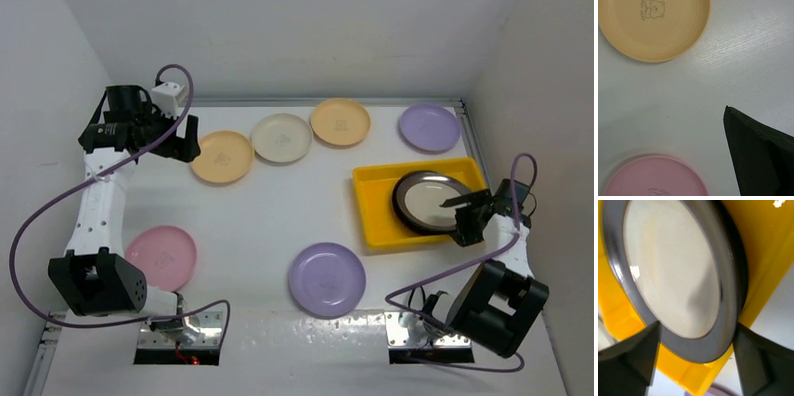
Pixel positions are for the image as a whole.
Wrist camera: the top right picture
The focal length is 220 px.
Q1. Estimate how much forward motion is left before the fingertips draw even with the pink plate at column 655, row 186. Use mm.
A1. 32 millimeters

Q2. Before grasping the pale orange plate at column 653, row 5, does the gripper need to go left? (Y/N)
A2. Y

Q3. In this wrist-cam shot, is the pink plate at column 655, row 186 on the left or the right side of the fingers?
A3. Left

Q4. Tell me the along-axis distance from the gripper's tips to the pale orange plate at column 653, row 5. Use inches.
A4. 11.1 inches

